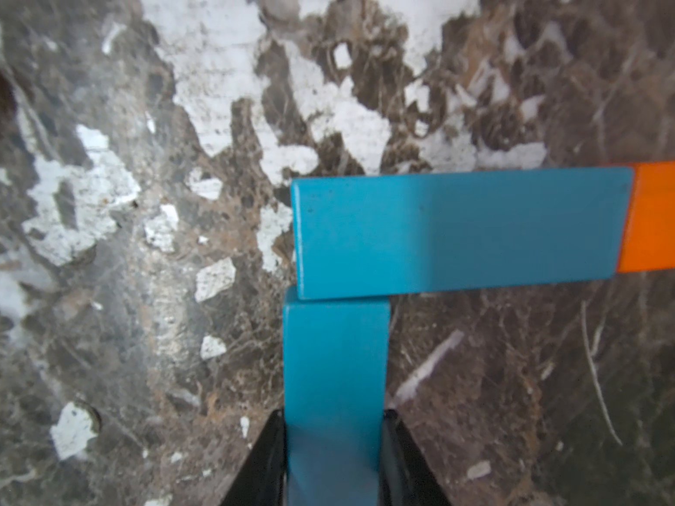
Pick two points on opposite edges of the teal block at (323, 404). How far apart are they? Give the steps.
Physical size ~ 2.7 cm
Opposite edges: (285, 403), (382, 407)
Size in pixels = sqrt((382 - 285)**2 + (407 - 403)**2) = 97 px
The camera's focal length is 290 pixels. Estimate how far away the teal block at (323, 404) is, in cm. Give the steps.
Depth = focal length * physical size / size in pixels = 290 * 2.7 / 97 = 8.1 cm
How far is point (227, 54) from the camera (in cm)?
7.5
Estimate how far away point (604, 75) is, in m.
0.08
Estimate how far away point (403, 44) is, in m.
0.08
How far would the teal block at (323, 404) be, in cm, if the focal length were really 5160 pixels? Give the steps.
Depth = focal length * physical size / size in pixels = 5160 * 2.7 / 97 = 143.6 cm
